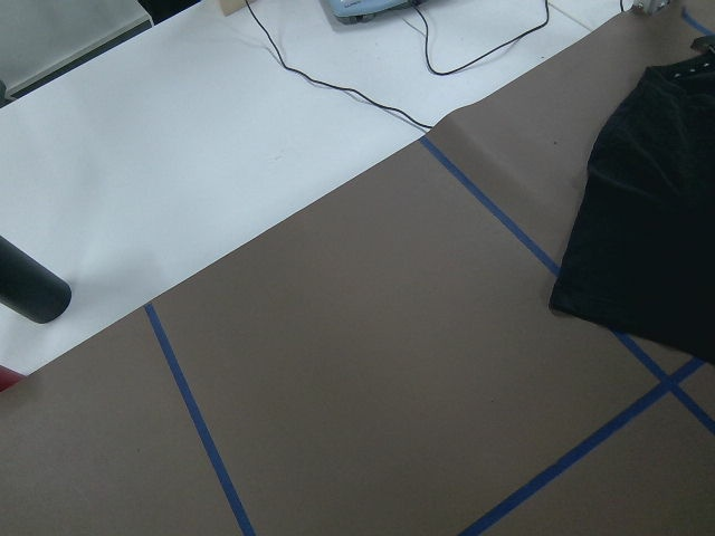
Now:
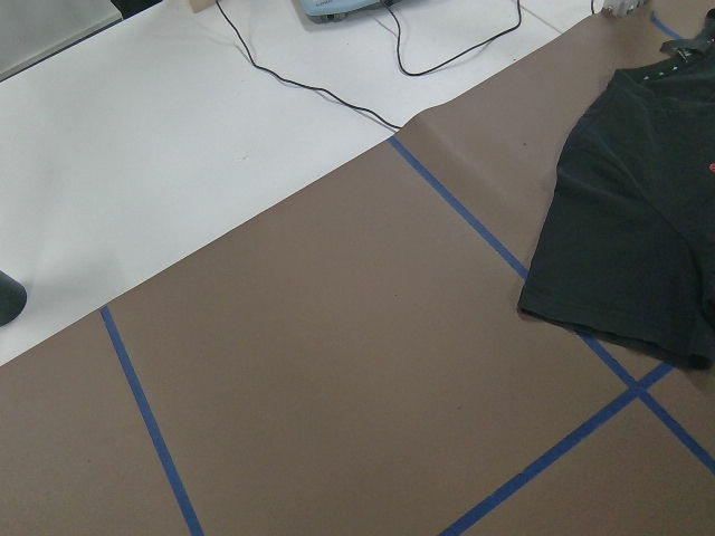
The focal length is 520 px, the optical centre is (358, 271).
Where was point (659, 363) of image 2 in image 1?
[691, 358]
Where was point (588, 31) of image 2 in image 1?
[617, 29]
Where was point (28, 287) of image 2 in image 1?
[72, 286]
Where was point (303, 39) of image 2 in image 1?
[332, 40]
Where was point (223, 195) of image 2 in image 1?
[257, 195]
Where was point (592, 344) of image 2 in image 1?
[624, 339]
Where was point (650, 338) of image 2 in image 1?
[682, 334]
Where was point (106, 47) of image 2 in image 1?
[141, 51]
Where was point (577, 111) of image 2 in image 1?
[607, 109]
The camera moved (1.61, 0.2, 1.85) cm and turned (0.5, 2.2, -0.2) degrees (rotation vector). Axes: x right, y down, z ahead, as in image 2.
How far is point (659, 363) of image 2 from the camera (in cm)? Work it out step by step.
Match in image 1: (691, 358)
Lens distortion: small
Corrected for the turn = (691, 358) rotated by (-0.5, -2.2, 0.2) degrees = (664, 362)
Shift in x = 664 - 659 = 5 px, too small to triangulate
Depth by eye: about 48.8 cm
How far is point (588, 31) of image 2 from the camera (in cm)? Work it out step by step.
Match in image 1: (617, 29)
Lens distortion: small
Corrected for the turn = (617, 29) rotated by (-0.5, -2.2, 0.2) degrees = (592, 40)
Shift in y = 40 - 31 = 9 px, too small to triangulate
Depth by eye: about 71.4 cm
